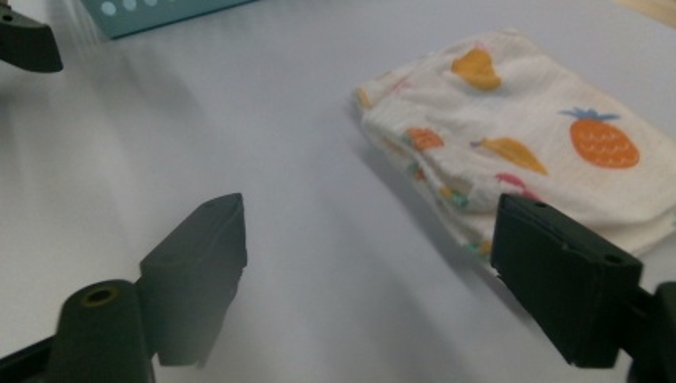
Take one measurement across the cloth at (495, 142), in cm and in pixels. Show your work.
True span ≈ 15.5 cm
Opposite edges: (391, 70), (648, 248)
Span in pixels = √((648 − 391)² + (248 − 70)²) = 313 px
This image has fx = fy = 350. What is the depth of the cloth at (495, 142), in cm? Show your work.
Depth = focal length × true span / span in pixels = 350 × 15.5 / 313 = 17.3 cm
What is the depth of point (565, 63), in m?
0.242
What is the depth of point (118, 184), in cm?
18.9
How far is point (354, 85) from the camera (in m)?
0.233
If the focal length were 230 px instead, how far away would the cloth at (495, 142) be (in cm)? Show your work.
Depth = focal length × true span / span in pixels = 230 × 15.5 / 313 = 11.4 cm
